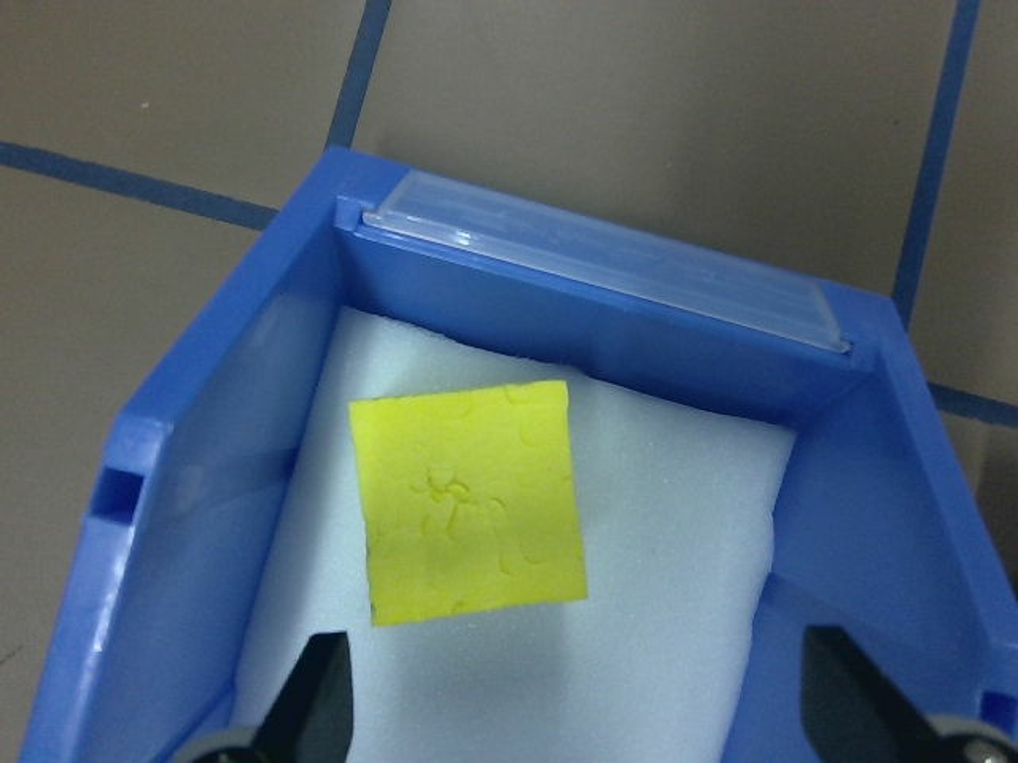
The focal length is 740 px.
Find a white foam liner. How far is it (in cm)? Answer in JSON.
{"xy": [670, 523], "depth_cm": 25.9}
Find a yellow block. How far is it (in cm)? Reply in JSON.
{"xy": [468, 501], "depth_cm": 20.2}
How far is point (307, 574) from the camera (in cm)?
25.2
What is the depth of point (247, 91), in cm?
29.1
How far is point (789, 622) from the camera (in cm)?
23.6
